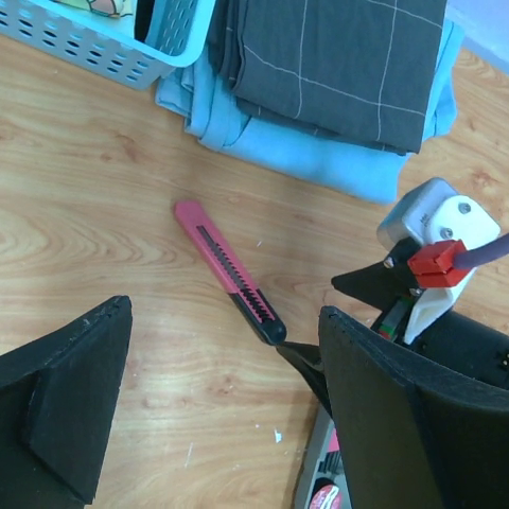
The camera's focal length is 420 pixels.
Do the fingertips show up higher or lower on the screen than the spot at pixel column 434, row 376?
higher

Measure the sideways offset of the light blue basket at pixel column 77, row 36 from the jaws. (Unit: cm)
left by 9.7 centimeters

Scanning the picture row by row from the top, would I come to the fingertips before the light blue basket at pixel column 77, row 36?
no

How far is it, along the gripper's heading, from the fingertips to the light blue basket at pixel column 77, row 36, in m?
~0.192 meters

